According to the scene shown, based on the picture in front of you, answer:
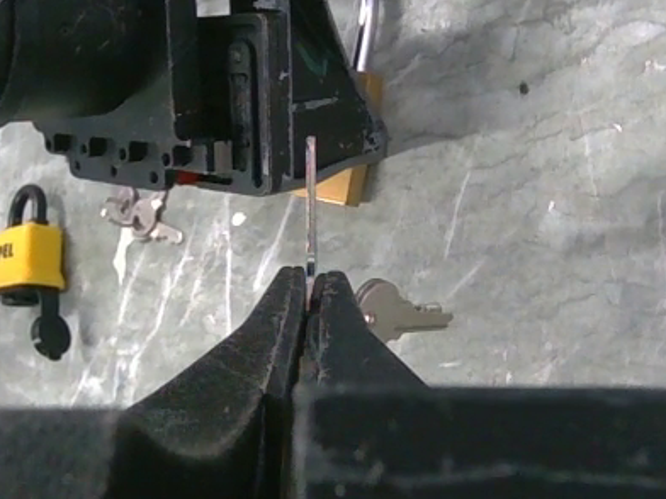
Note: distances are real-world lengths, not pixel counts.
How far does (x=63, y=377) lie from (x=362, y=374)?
354mm

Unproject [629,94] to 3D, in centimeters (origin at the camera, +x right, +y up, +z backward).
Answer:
(9.1, 4.8, -22.2)

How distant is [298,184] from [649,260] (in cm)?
10.6

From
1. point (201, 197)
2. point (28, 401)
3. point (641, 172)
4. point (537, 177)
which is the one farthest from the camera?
point (28, 401)

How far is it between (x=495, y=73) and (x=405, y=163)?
4.7 cm

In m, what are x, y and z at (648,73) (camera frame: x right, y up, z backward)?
(0.096, 0.053, -0.218)

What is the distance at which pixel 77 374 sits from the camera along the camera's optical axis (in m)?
0.398

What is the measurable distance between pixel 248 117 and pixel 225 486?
16.5 centimetres

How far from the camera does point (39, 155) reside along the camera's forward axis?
1.433 ft

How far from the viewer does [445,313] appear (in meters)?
0.258

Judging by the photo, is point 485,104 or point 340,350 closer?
point 340,350

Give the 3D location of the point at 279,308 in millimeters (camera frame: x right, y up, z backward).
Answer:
(-8, -9, -117)

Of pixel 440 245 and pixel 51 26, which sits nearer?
pixel 51 26

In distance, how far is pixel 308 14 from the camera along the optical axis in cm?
22.2

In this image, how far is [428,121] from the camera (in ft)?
0.875

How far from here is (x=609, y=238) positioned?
0.224 metres

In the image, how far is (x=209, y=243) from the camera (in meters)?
0.337

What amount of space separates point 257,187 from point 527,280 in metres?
0.095

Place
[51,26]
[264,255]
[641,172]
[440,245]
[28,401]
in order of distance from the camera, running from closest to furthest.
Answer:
[51,26] < [641,172] < [440,245] < [264,255] < [28,401]

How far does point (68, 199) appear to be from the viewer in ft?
1.358

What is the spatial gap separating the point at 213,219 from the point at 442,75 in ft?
0.424

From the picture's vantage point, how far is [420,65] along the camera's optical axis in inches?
10.63

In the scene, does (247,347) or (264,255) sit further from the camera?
(264,255)
